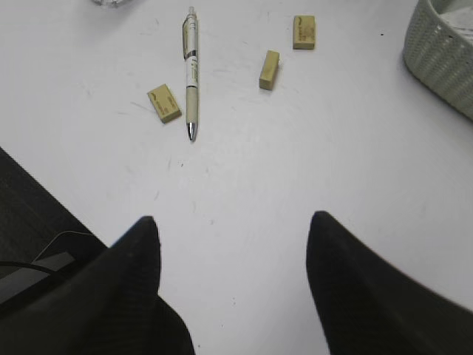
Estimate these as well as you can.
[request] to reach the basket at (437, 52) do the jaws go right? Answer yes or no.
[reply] yes
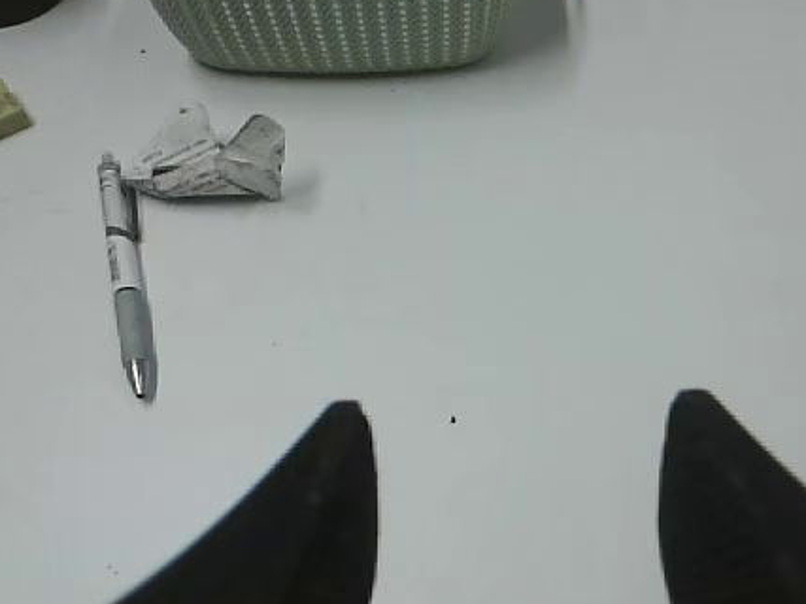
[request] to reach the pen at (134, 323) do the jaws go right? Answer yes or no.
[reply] no
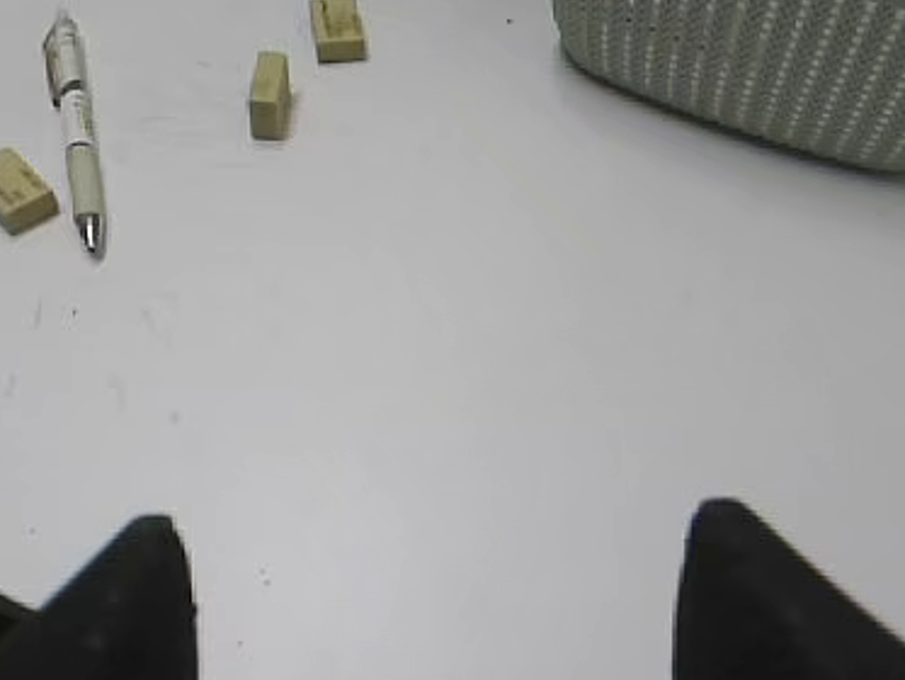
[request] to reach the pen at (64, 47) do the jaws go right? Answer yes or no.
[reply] no
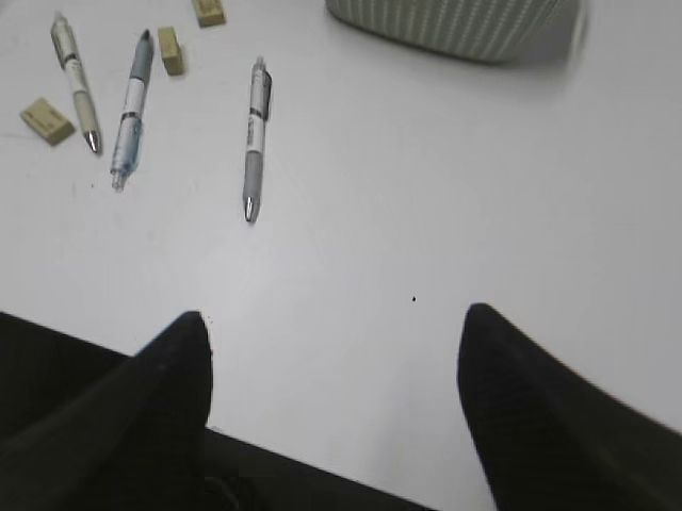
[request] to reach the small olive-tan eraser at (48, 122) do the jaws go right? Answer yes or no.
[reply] no
